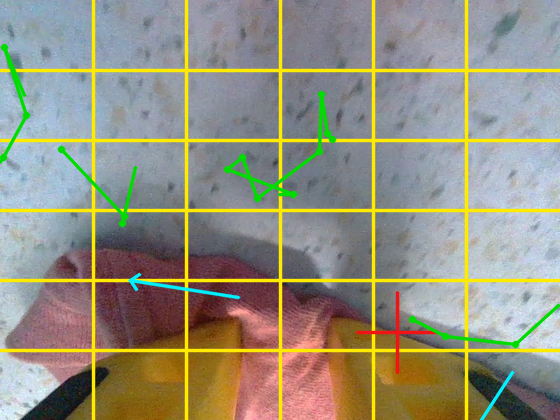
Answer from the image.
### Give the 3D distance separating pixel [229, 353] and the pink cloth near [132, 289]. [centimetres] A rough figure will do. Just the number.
3

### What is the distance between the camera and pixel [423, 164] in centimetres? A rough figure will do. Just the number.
7

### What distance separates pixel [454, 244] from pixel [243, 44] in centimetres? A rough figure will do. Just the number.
6

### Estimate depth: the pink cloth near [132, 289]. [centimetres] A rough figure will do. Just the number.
8

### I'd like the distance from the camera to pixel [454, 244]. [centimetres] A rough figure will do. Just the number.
8

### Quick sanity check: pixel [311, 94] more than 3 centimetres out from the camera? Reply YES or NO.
YES

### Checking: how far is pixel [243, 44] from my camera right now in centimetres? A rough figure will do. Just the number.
6

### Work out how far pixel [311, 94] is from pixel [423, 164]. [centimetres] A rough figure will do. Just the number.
3

